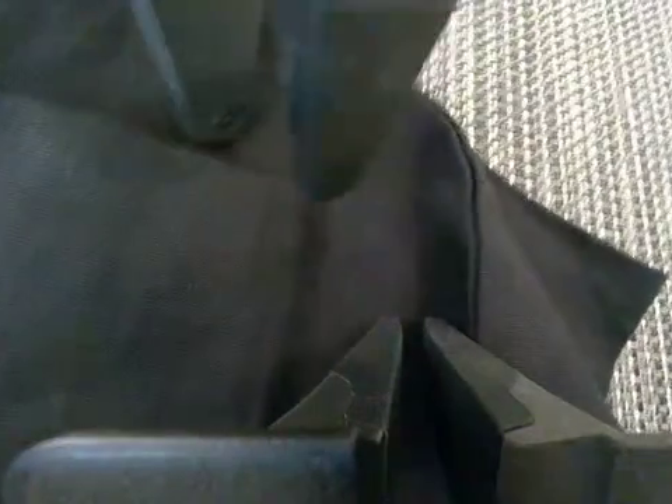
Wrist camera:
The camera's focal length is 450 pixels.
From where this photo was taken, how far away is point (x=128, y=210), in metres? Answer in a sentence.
Relative to the camera, point (x=128, y=210) sits at a depth of 0.107 m.
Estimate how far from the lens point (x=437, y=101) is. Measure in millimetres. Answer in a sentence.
The estimated depth of point (x=437, y=101) from the camera is 139 mm.
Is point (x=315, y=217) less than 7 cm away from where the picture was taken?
no
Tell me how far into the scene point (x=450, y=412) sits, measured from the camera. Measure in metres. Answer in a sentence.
The estimated depth of point (x=450, y=412) from the camera is 0.078 m.
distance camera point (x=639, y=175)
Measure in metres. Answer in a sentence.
Measured from the camera, point (x=639, y=175) is 0.158 m away.
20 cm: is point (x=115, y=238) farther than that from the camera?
no
